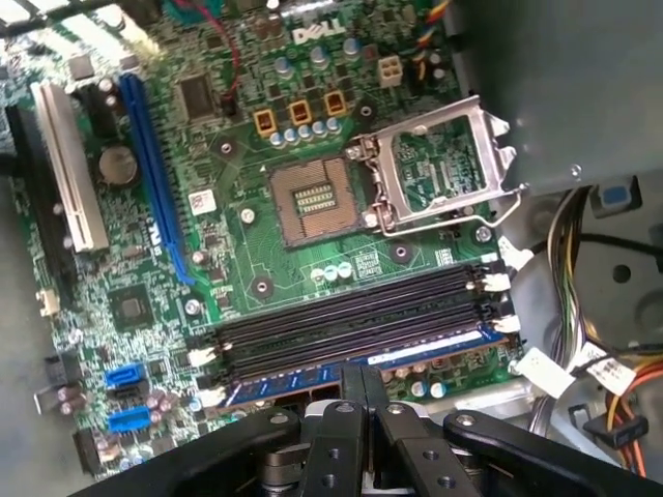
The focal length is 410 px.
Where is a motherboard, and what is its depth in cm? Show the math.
Position in the image: (254, 186)
Edges: (29, 252), (500, 183)
Size in the image = √((500 - 29)² + (252 - 183)²) = 476 px
Actual size ≈ 24.7 cm
Depth = focal length · actual size / size in the image = 410 · 24.7 / 476 = 21.3 cm
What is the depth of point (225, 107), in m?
0.196
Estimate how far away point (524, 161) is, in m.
0.178
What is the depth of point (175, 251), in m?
0.205
